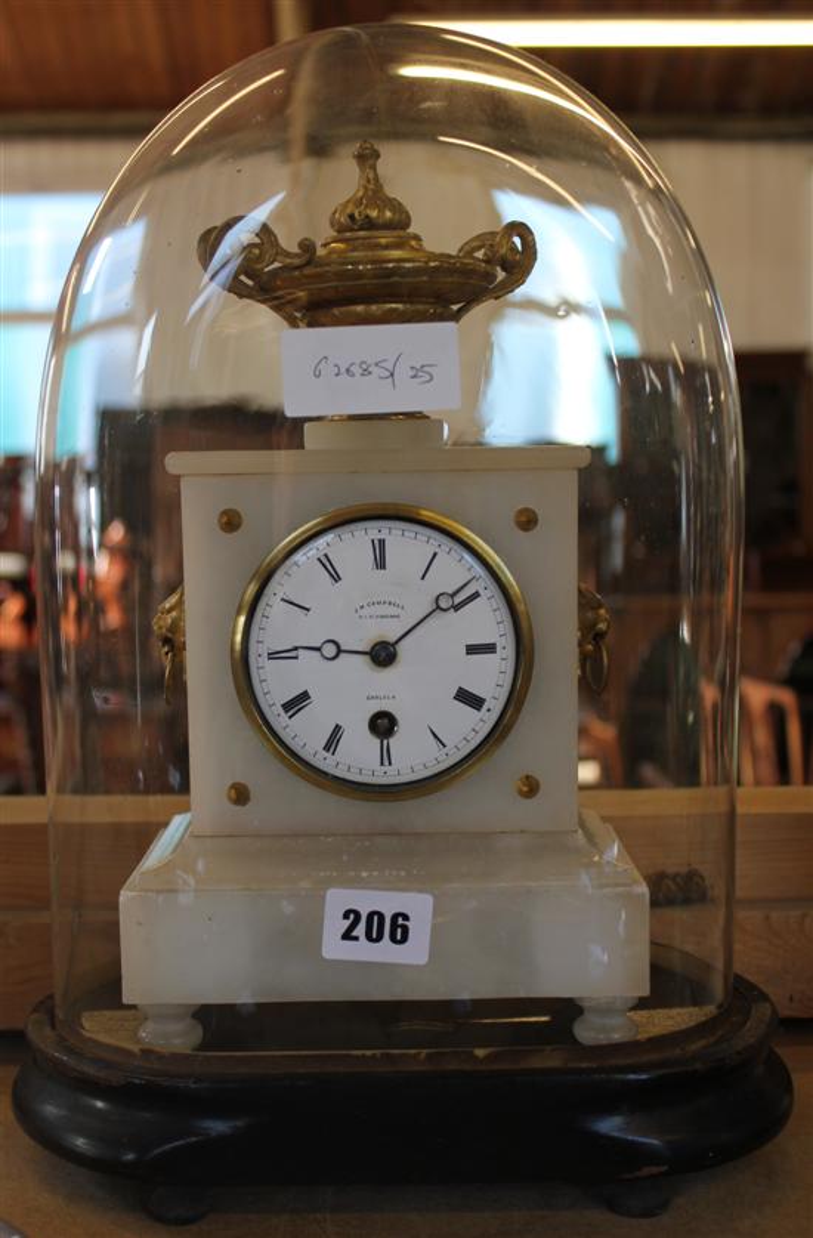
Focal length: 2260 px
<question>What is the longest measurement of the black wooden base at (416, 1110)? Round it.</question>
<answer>10 inches</answer>
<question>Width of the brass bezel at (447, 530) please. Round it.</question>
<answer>4 inches</answer>
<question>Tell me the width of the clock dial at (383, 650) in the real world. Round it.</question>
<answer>4 inches</answer>
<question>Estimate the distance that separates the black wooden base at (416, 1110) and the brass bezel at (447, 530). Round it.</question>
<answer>8 inches</answer>
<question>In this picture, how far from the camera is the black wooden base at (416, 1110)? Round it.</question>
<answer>28 inches</answer>
